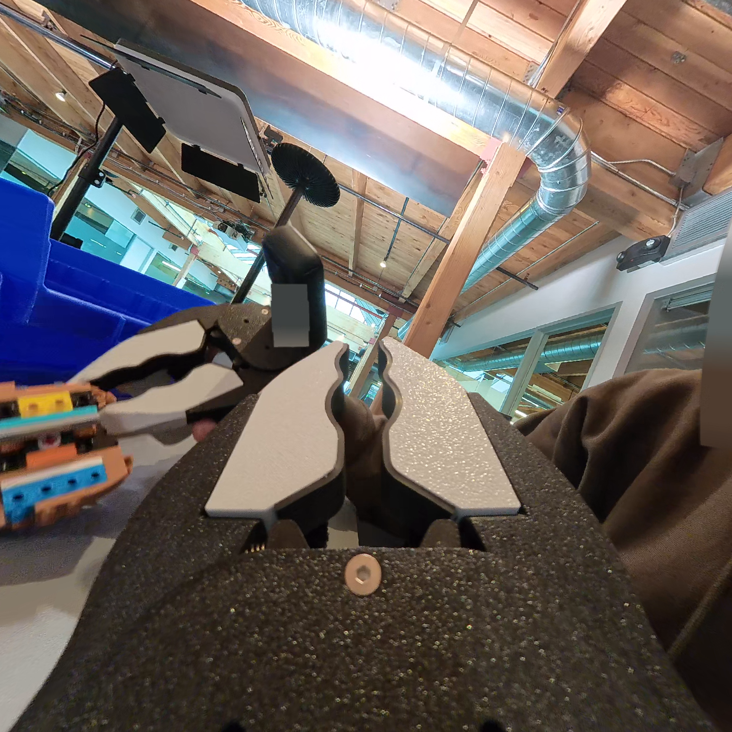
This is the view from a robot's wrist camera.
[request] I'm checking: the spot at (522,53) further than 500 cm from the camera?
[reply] no
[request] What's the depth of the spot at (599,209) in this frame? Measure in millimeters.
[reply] 2155 mm
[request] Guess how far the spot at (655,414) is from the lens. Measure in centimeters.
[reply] 27.4 cm
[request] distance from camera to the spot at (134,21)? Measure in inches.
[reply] 92.5 in
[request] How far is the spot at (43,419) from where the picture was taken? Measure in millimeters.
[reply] 134 mm
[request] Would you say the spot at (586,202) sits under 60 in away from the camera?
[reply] no
